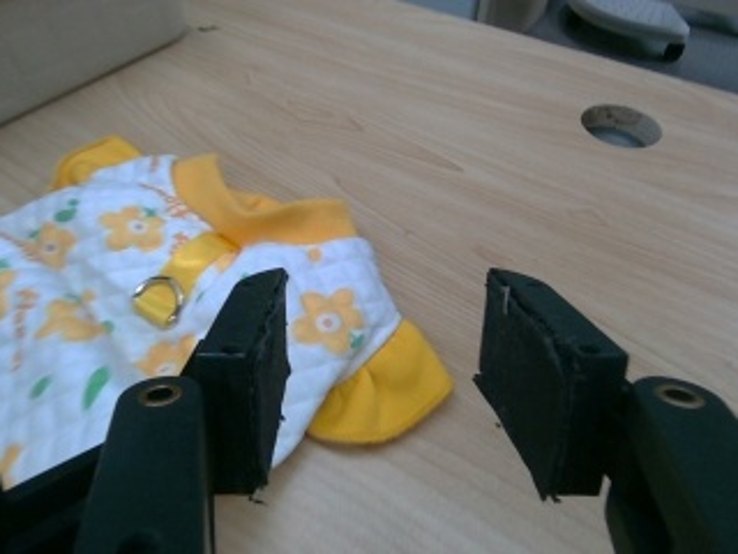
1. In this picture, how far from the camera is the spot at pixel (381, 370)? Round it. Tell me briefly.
About 20 cm.
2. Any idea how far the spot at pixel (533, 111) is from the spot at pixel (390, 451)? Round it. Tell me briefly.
roughly 25 cm
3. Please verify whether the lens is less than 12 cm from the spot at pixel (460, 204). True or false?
False
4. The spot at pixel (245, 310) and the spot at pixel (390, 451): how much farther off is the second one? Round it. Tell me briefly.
Estimated 10 cm.
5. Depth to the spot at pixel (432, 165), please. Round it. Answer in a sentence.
The depth is 30 cm.
